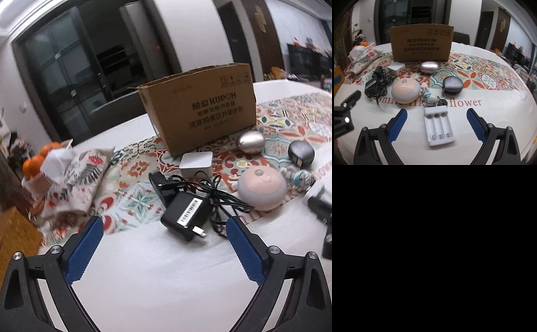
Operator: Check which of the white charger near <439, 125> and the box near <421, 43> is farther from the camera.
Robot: The box
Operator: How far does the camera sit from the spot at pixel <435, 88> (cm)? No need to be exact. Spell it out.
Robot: Twenty centimetres
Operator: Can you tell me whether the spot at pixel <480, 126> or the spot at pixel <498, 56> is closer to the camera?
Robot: The spot at pixel <480, 126>
